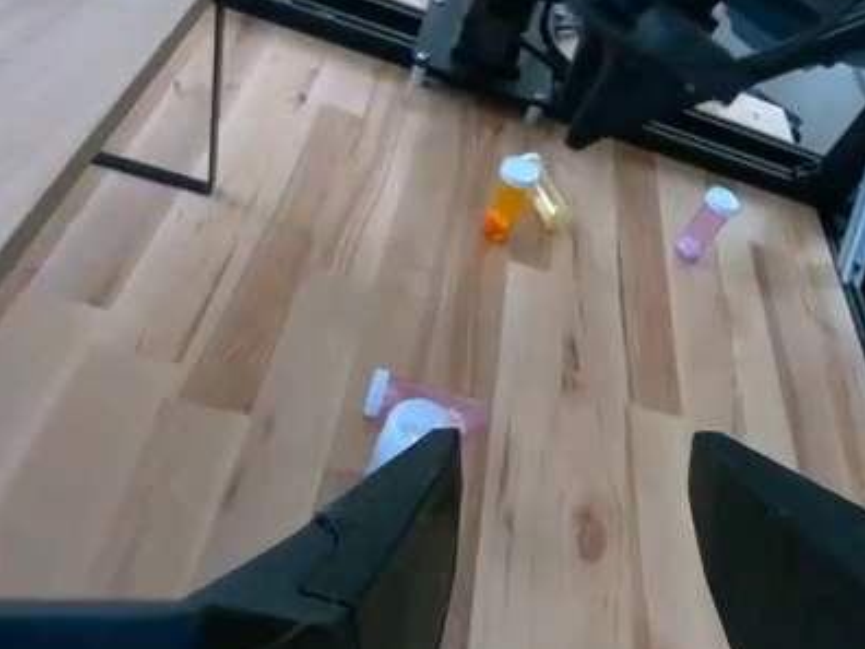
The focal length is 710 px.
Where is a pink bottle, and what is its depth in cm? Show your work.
Position in the image: (721, 202)
Endpoints: (680, 254), (730, 191)
Size in pixels = √((730 - 680)² + (254 - 191)²) = 80 px
Actual size ≈ 6.4 cm
Depth = focal length × actual size / size in pixels = 710 × 6.4 / 80 = 56.8 cm
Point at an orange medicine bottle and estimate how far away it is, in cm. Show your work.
Position in the image: (512, 197)
Endpoints: (498, 241), (525, 155)
Size in pixels = √((525 - 498)² + (241 - 155)²) = 90 px
Actual size ≈ 6.5 cm
Depth = focal length × actual size / size in pixels = 710 × 6.5 / 90 = 51.3 cm
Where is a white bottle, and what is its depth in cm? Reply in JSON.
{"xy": [405, 414], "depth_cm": 33.7}
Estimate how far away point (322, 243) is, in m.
0.465
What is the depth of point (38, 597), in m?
0.294
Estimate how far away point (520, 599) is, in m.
0.365
